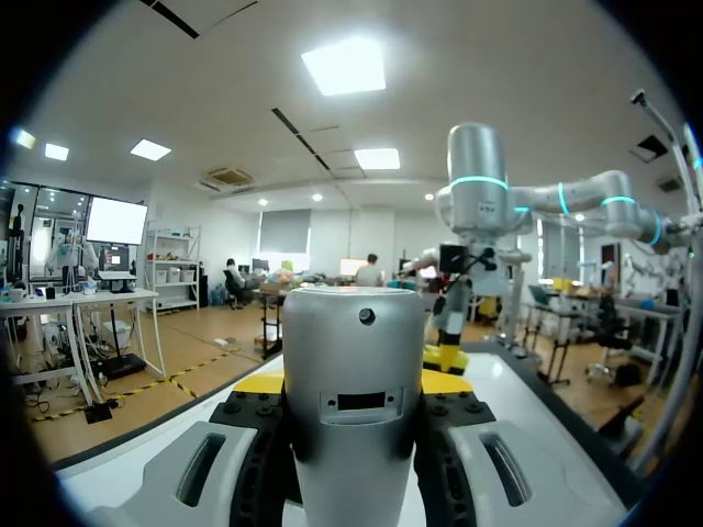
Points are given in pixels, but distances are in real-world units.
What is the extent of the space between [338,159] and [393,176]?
1057 millimetres

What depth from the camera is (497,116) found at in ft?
5.597

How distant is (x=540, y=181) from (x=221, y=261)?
6.756 meters

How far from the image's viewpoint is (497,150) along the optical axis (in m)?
0.284

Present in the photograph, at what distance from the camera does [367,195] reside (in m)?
4.561

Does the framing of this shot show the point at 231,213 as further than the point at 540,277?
Yes

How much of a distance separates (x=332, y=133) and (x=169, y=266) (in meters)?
3.925

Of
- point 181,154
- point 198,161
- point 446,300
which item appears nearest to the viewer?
point 446,300

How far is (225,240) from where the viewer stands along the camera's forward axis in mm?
4921

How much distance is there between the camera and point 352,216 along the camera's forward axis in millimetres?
5116

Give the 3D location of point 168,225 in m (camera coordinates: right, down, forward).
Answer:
(-3.785, -0.924, 3.483)

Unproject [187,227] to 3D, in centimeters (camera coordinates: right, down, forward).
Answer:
(-360.3, -93.0, 393.0)

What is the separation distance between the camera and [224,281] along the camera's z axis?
492.8cm

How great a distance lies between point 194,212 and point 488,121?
5459 mm

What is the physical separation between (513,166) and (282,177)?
3895mm

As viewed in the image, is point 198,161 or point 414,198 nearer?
point 198,161

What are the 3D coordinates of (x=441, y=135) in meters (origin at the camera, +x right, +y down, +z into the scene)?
(1.017, -1.647, 2.340)

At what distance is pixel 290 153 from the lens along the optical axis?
2.971m

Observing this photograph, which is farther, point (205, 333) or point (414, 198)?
point (414, 198)

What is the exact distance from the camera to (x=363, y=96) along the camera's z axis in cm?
177.2

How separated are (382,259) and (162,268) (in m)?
4.676

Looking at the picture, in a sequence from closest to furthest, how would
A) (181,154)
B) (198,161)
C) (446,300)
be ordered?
1. (446,300)
2. (181,154)
3. (198,161)

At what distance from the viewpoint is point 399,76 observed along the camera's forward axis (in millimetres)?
1449
